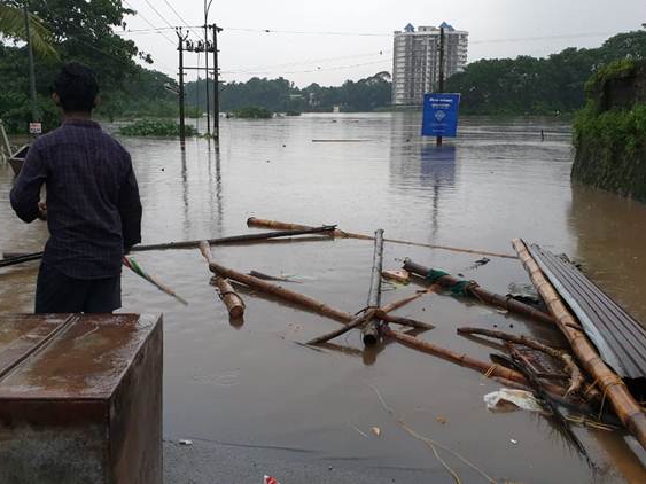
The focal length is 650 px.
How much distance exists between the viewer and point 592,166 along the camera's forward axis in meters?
16.3

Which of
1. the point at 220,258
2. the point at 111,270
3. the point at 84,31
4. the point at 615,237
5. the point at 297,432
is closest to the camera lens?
the point at 111,270

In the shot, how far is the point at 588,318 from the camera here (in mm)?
5036

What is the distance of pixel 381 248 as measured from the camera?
7.64 meters

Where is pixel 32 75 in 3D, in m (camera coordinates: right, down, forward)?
(-10.13, -5.83, 22.26)

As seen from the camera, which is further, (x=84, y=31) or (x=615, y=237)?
(x=84, y=31)

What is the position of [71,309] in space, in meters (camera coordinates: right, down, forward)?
(-1.25, 0.34, 3.19)

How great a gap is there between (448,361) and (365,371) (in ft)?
2.12

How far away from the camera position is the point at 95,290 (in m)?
3.25

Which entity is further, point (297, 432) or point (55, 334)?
point (297, 432)

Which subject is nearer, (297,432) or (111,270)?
(111,270)

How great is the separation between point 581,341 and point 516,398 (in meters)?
0.73

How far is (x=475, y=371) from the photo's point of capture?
479 cm

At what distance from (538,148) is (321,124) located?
125 feet

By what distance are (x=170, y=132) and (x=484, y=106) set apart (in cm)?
5111

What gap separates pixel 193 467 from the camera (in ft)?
11.4

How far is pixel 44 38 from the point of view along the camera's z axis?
2395cm

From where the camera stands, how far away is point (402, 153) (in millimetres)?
25478

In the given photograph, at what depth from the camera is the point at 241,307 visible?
5894 millimetres

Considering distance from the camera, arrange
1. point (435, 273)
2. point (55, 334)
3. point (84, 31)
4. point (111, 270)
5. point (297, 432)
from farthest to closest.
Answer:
point (84, 31) → point (435, 273) → point (297, 432) → point (111, 270) → point (55, 334)

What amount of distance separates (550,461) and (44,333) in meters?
2.78

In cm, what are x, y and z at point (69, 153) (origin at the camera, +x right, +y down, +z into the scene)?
(-120, -42, 304)

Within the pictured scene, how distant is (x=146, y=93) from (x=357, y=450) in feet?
257
